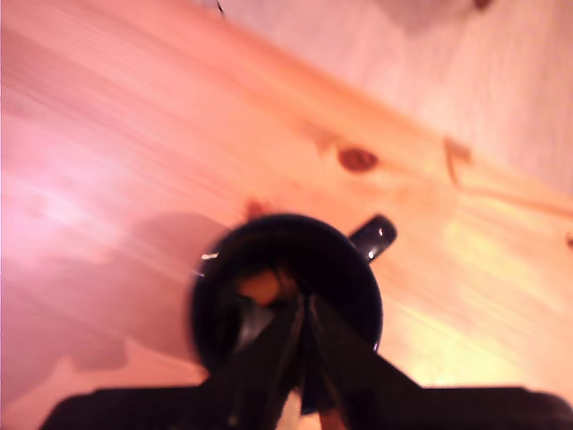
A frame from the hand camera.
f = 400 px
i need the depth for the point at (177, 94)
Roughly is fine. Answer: approx. 272 millimeters
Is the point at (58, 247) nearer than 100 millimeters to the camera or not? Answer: no
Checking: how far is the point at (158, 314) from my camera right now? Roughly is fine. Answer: approx. 241 millimeters
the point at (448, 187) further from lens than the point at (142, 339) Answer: yes
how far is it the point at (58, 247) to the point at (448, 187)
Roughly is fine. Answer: approx. 259 millimeters
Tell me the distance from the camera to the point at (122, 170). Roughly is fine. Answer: approx. 256 millimeters
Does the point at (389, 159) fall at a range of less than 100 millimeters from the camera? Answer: no
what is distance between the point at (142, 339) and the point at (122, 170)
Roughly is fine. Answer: approx. 104 millimeters
